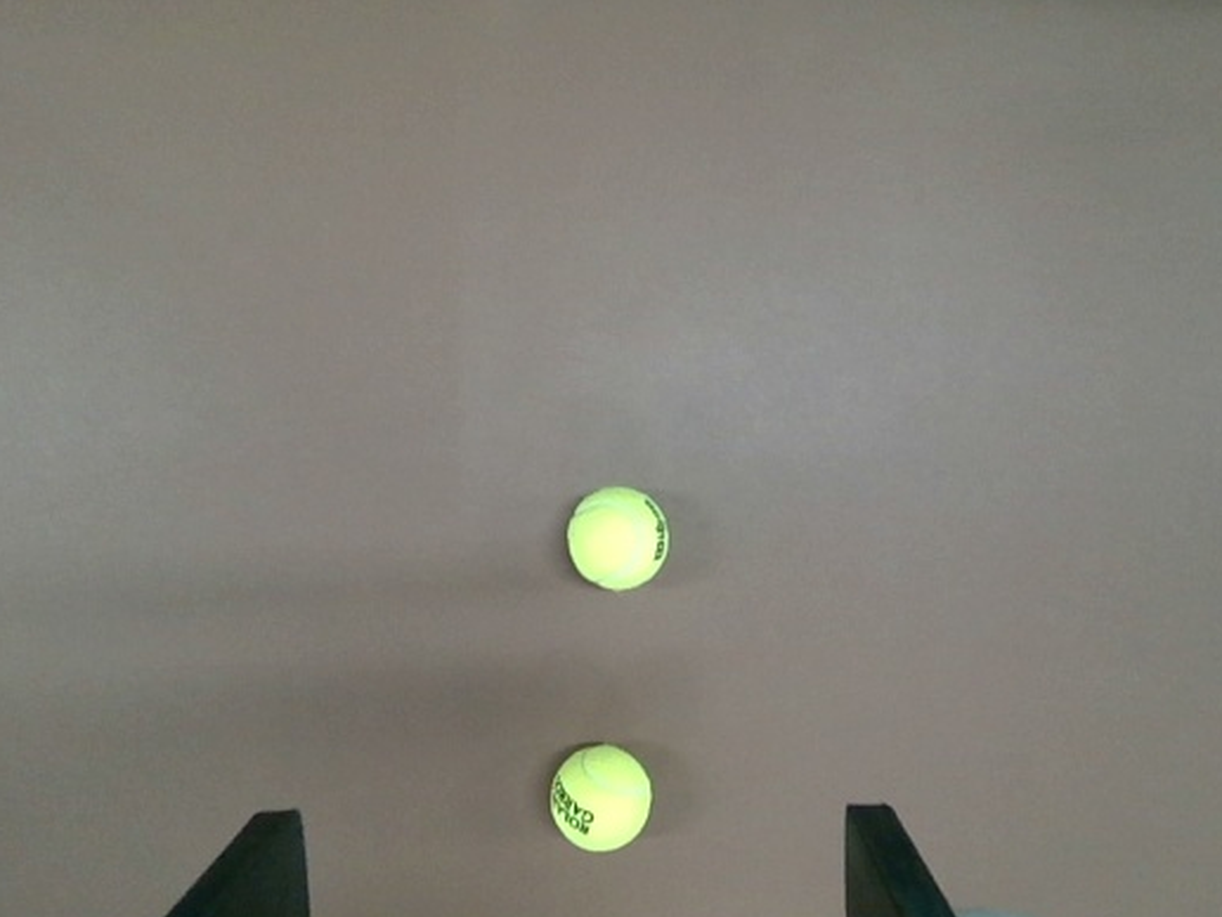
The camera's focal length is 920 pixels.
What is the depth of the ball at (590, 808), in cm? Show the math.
True size: about 6.6 cm
Opposite edges: (565, 834), (637, 762)
Size in the image = sqrt((637 - 565)^2 + (834 - 762)^2) = 102 px
Depth = focal length * true size / size in the image = 920 * 6.6 / 102 = 59.5 cm
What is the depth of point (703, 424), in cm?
64.2
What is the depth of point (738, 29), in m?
0.63
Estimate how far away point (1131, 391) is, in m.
0.65
